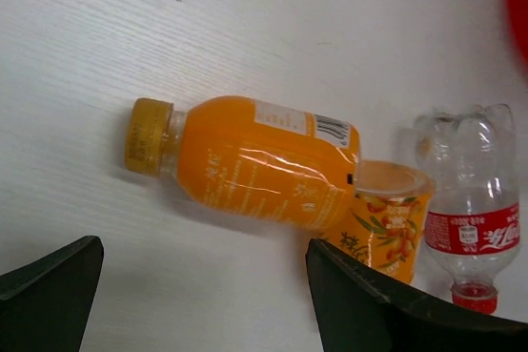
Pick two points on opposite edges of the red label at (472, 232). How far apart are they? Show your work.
Actual size ~ 2.7 cm
Opposite edges: (471, 215), (474, 254)
Size in pixels = sqrt((474 - 471)**2 + (254 - 215)**2) = 39 px
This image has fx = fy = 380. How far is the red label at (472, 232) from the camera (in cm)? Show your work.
Depth = focal length * actual size / size in pixels = 380 * 2.7 / 39 = 26.3 cm
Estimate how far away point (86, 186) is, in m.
0.21
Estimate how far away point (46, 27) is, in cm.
19.2
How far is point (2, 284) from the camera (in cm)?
9.4
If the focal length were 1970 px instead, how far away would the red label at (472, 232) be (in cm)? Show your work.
Depth = focal length * actual size / size in pixels = 1970 * 2.7 / 39 = 136.4 cm
